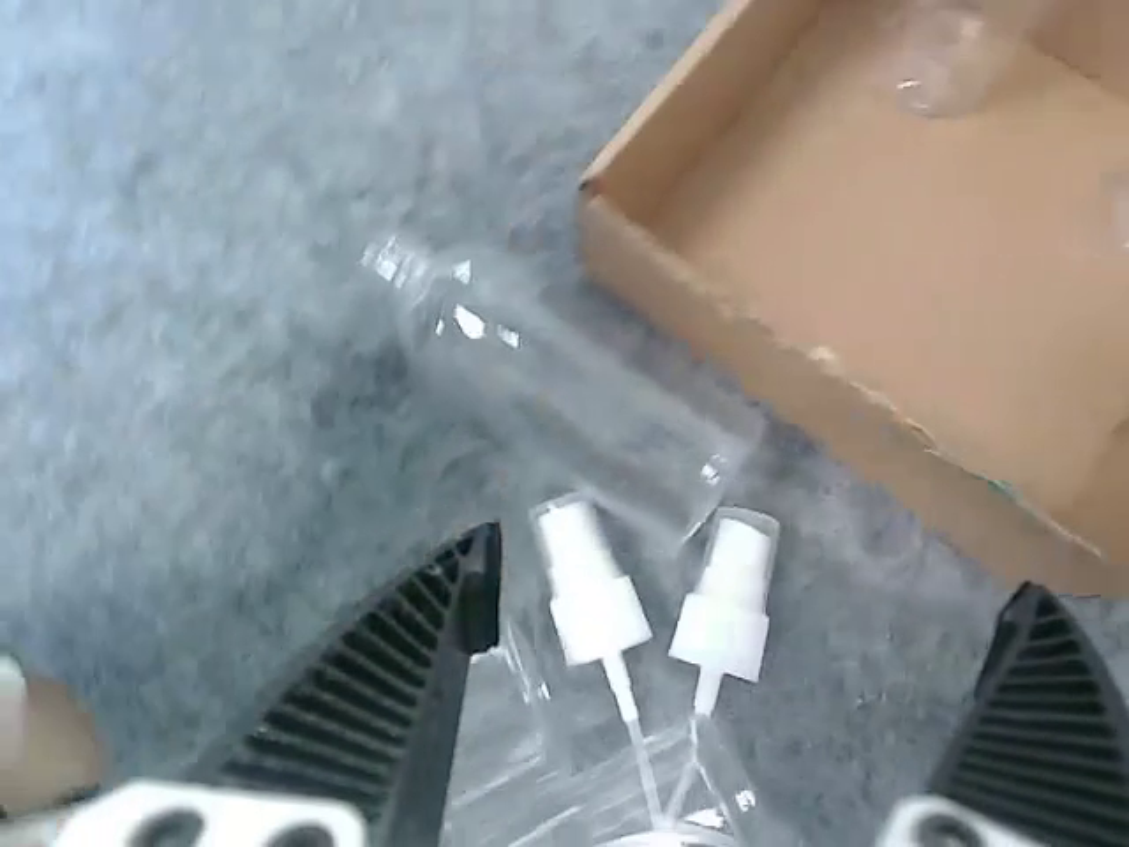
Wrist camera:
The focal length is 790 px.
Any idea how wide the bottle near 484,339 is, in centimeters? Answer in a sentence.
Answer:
The breadth of the bottle near 484,339 is about 4.1 cm.
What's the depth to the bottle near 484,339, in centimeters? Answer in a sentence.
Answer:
The distance from the camera to the bottle near 484,339 is 23.7 cm.
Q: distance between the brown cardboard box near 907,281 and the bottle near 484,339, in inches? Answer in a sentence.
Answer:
From the brown cardboard box near 907,281 to the bottle near 484,339 it is 5.1 in.
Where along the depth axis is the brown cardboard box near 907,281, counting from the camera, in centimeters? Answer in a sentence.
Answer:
The camera sees the brown cardboard box near 907,281 at a depth of 24.2 cm.
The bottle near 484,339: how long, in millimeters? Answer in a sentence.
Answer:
The length of the bottle near 484,339 is about 132 mm.
